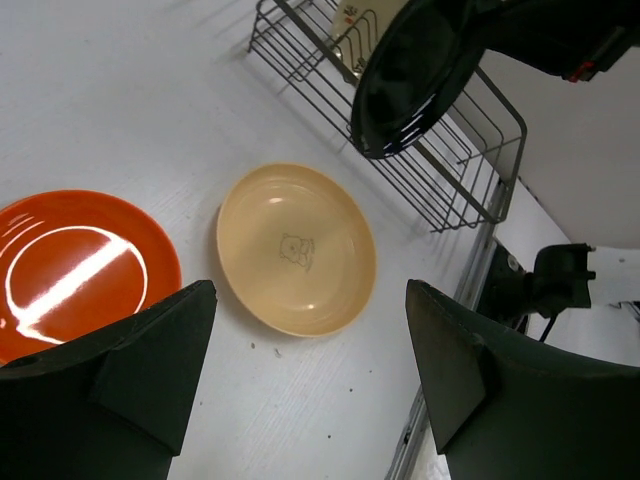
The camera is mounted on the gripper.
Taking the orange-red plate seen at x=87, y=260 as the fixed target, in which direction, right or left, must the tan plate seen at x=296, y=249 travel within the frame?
left

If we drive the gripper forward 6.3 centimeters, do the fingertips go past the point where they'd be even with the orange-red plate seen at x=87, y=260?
no

